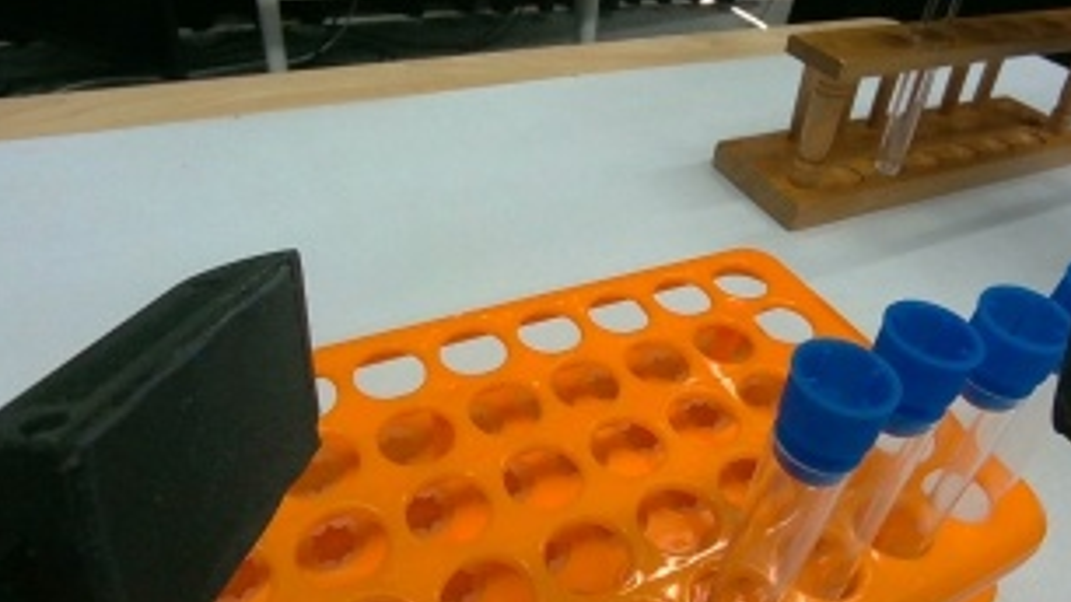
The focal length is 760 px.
What gripper opening do I need for the blue cap seen at <841, 393>? Answer: Maybe 14 millimeters.
Does the blue stopper seen at <1023, 323> or the wooden rack seen at <985, 138> sit farther from the camera? Answer: It would be the wooden rack.
In terms of distance to the camera, which is greater: the orange rack seen at <495, 537> or the blue cap seen at <841, 393>? Answer: That's the orange rack.
Give the true size of the blue cap seen at <841, 393> along its longest axis. Answer: It comes to about 22 millimeters.
